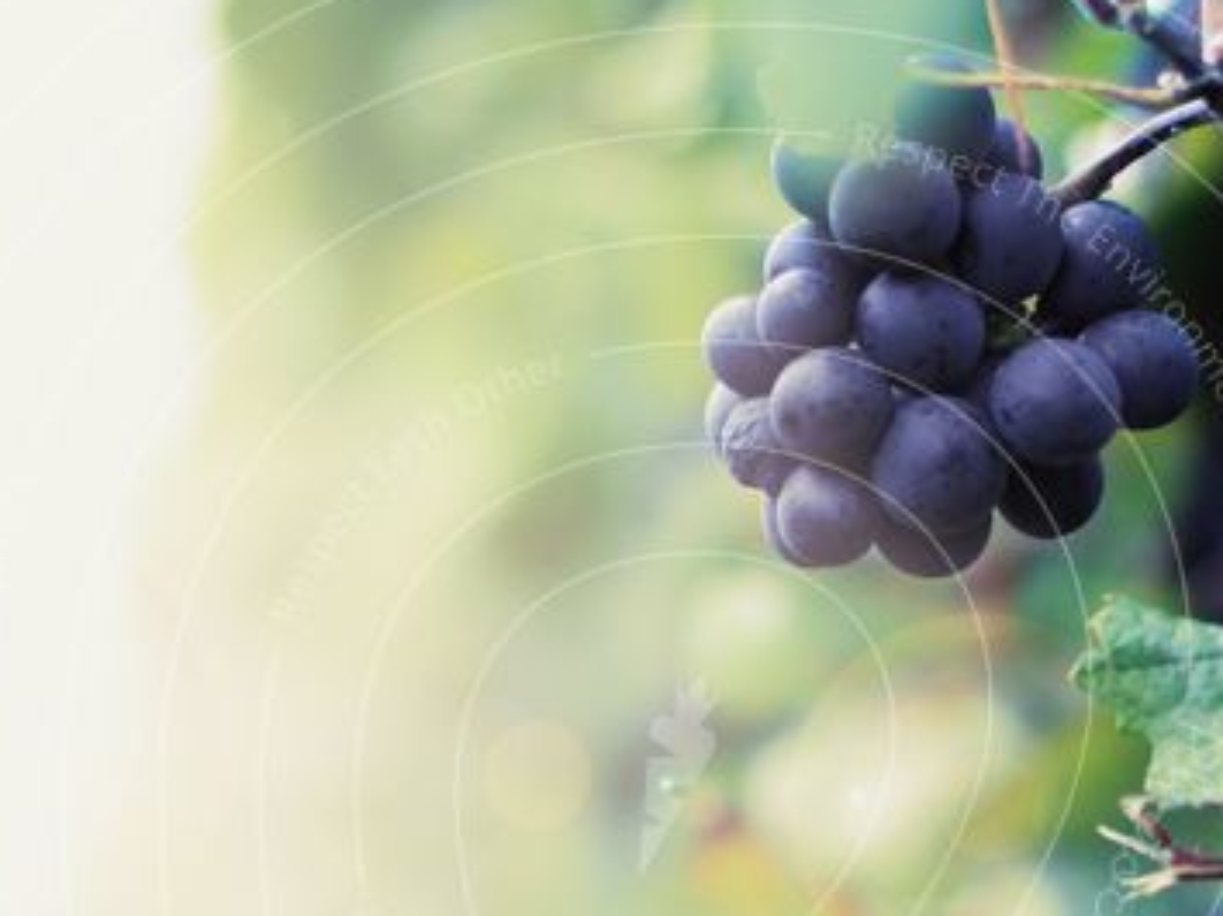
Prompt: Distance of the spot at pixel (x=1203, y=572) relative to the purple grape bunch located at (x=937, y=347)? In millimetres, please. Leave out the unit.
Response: 65

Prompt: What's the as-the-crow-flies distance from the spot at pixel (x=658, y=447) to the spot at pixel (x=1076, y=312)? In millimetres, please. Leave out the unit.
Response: 66

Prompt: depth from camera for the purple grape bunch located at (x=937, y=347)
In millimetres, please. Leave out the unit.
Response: 459

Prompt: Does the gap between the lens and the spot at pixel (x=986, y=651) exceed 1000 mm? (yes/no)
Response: no

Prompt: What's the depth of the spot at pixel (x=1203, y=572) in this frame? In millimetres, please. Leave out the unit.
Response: 507

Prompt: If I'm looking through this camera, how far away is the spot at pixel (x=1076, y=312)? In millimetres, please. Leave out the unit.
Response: 472

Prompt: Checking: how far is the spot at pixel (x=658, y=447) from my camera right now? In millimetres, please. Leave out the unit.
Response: 514

